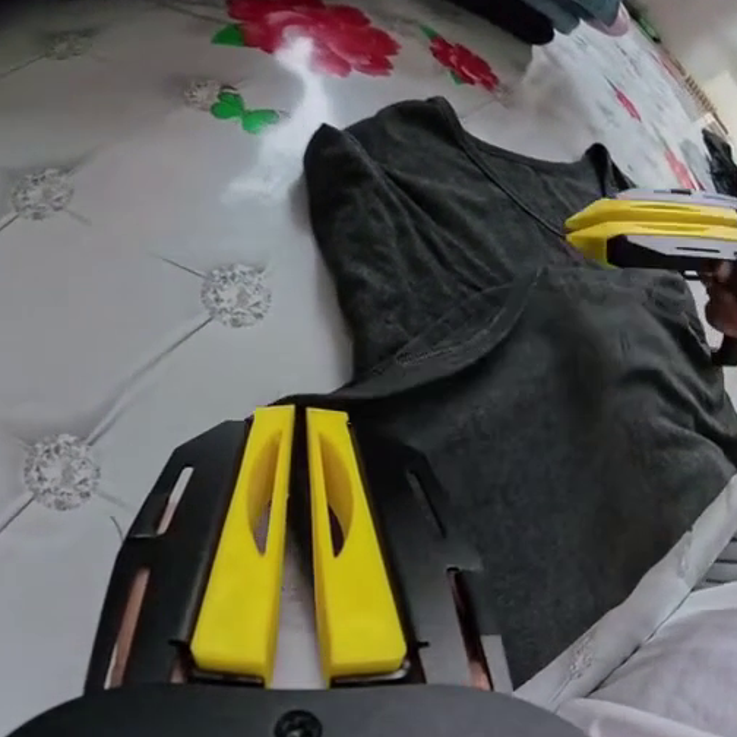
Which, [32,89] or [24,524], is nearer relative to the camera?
[24,524]

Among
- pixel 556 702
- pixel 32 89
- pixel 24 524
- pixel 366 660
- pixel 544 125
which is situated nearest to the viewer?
pixel 366 660

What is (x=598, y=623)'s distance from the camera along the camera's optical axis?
0.985 ft

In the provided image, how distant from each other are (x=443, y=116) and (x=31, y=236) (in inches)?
13.47

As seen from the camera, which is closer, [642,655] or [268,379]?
[268,379]

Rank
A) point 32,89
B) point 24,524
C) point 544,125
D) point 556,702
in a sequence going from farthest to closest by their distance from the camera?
point 544,125 → point 556,702 → point 32,89 → point 24,524

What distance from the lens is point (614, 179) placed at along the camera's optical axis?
19.54 inches

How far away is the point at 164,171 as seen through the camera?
23.2 centimetres

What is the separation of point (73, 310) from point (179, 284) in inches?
2.47

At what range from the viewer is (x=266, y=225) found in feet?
0.837

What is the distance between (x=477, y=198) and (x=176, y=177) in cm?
24.2

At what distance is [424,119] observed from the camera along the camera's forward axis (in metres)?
0.334

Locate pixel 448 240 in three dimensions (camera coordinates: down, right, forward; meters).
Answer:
(-0.097, 0.061, 0.304)

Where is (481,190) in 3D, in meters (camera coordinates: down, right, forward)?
(-0.158, 0.103, 0.348)

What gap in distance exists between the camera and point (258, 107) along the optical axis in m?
0.277

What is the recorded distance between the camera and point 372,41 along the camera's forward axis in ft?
1.194

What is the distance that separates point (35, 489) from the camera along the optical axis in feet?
0.524

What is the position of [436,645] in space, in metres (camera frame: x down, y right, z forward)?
(0.047, 0.013, 0.060)

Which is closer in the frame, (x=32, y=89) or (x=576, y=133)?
(x=32, y=89)

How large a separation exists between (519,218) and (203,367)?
0.308 meters

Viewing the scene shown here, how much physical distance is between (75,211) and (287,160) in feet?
0.490

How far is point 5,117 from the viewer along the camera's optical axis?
18.6 centimetres

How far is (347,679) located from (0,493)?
8.20 inches
